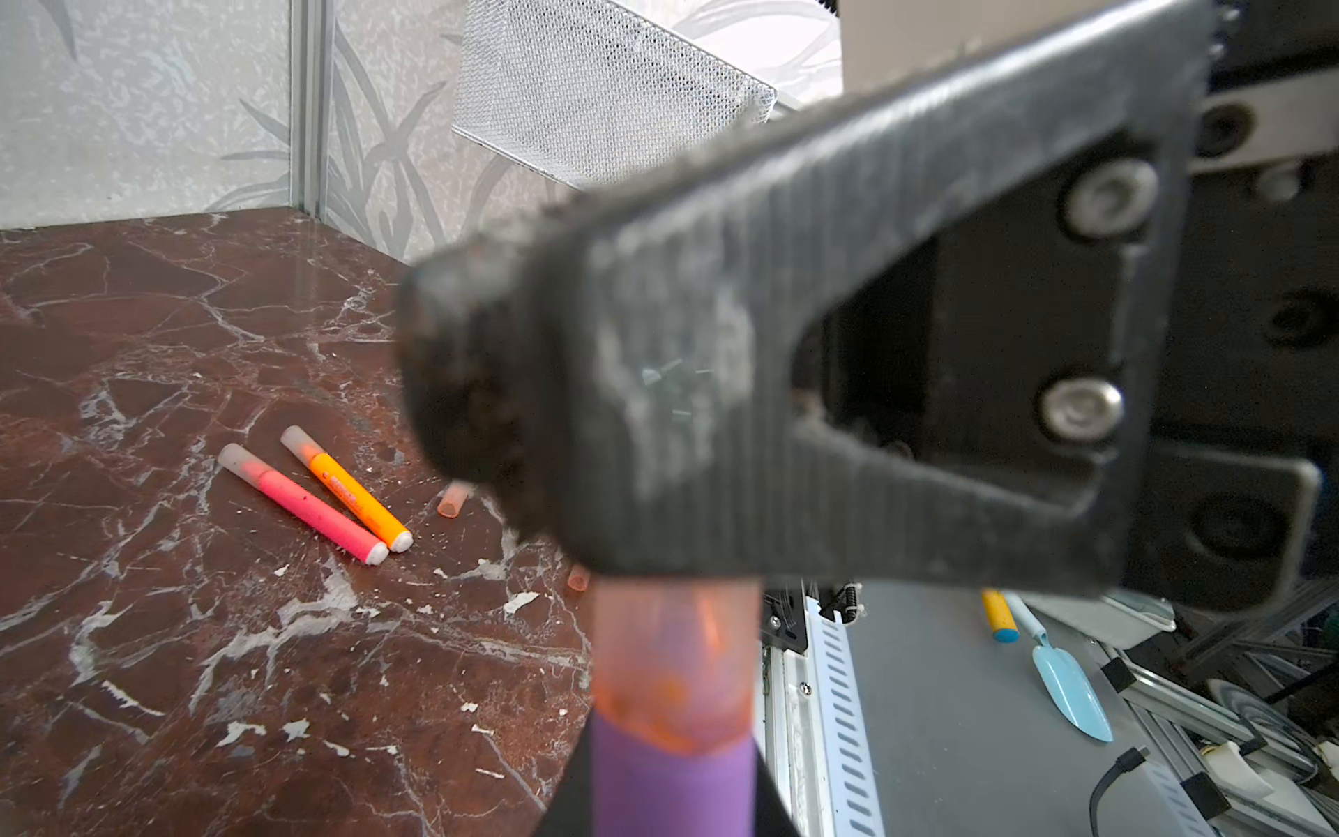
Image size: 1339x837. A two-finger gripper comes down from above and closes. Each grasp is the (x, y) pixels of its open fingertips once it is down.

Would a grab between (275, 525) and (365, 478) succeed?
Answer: Yes

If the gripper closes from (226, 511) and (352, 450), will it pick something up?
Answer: Yes

